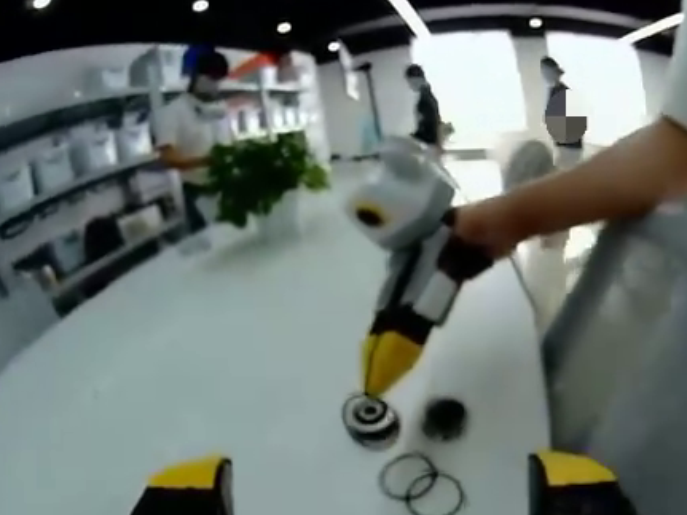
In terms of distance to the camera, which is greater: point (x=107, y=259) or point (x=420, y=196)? Point (x=107, y=259) is the farther one.
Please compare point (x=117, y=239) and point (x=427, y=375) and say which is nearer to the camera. It looks like point (x=427, y=375) is nearer.
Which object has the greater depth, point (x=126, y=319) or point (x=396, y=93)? Point (x=396, y=93) lies farther out.
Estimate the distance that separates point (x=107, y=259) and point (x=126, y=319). It's about 159 centimeters.
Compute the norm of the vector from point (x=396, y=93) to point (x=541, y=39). Around 245 centimeters, point to point.
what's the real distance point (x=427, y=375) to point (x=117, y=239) My estimate is 228 centimeters.
